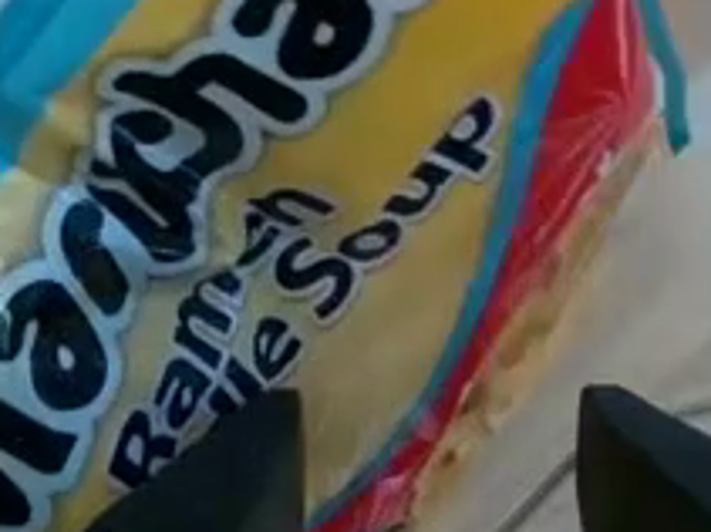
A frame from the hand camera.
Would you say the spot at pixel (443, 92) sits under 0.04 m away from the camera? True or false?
False

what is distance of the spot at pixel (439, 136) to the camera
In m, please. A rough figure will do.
0.10 m

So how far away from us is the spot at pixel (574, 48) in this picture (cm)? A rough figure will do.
10 cm

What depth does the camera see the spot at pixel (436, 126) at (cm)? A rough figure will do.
10 cm

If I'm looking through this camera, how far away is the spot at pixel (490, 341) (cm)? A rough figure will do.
11 cm

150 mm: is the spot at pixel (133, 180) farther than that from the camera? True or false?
False

